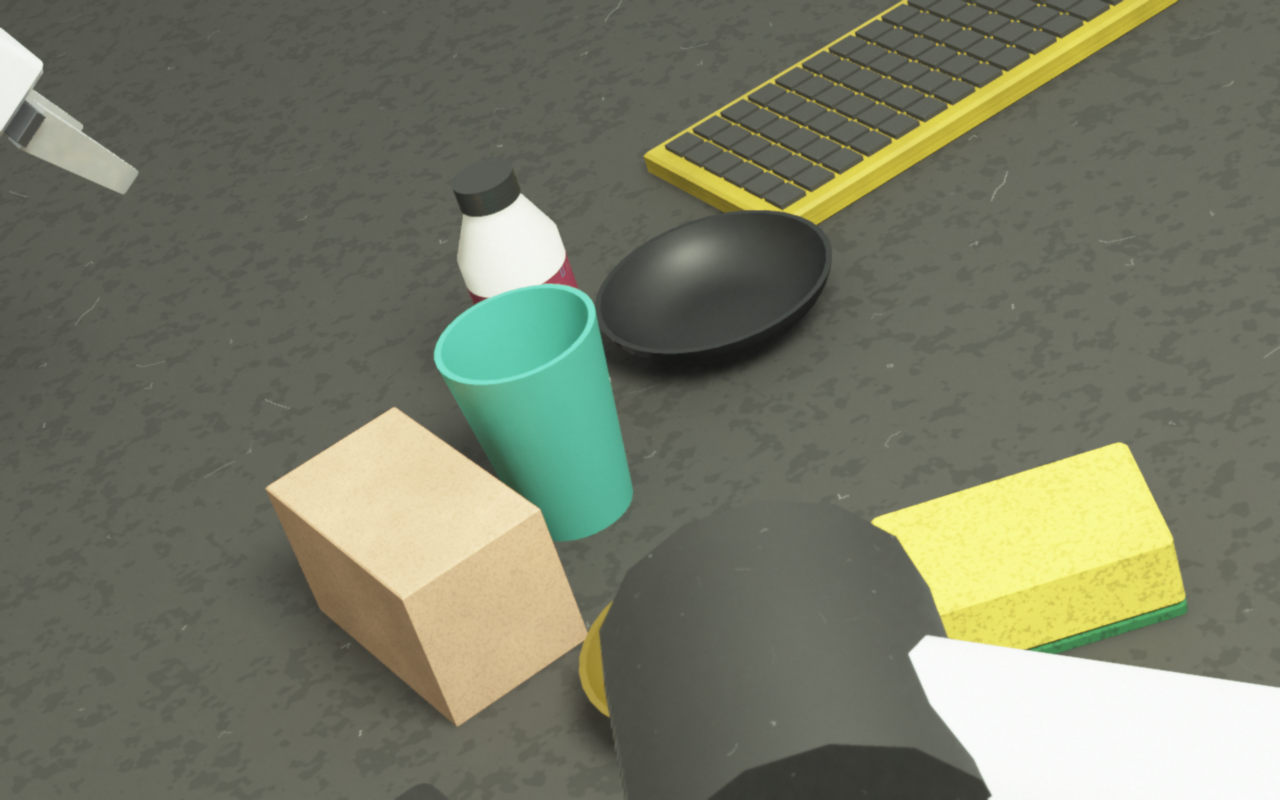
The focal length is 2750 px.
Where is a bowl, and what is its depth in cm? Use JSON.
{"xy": [715, 287], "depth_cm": 138.6}
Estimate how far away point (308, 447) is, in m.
1.380
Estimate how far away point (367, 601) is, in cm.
118.1
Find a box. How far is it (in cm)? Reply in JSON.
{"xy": [429, 563], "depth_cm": 114.3}
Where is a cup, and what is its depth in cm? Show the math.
Pixel: (543, 408)
Opposite edges: (506, 291), (558, 540)
Size in pixels = √((558 - 506)² + (540 - 291)²) = 254 px
Actual size ≈ 11.6 cm
Distance = focal length · actual size / size in pixels = 2750 · 11.6 / 254 = 125.6 cm
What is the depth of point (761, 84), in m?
1.552
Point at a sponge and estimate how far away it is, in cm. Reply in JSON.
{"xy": [1047, 555], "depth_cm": 108.9}
